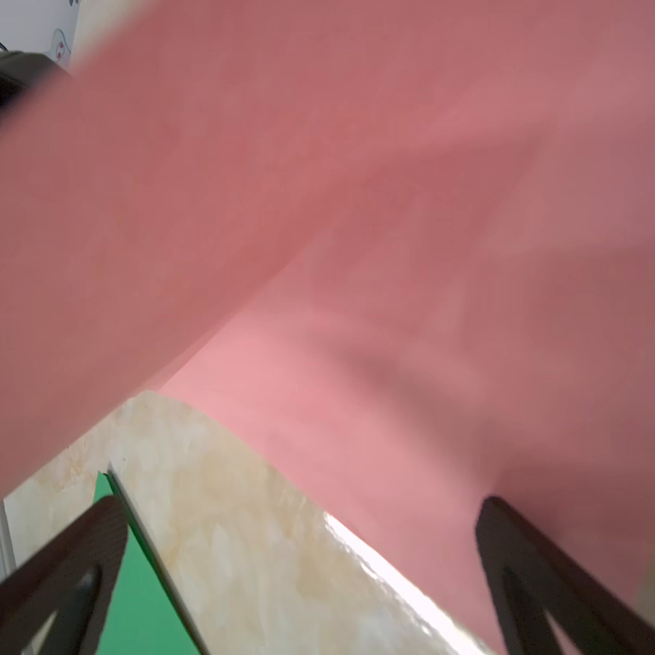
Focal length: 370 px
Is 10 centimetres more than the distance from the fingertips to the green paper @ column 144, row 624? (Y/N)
N.
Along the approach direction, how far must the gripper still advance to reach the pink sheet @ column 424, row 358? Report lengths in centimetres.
3.0 centimetres.
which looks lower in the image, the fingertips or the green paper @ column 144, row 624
The green paper @ column 144, row 624.
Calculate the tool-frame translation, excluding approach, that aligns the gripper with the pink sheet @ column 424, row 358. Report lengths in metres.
0.036 metres right, then 0.028 metres up.
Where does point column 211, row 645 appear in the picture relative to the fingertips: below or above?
Below.
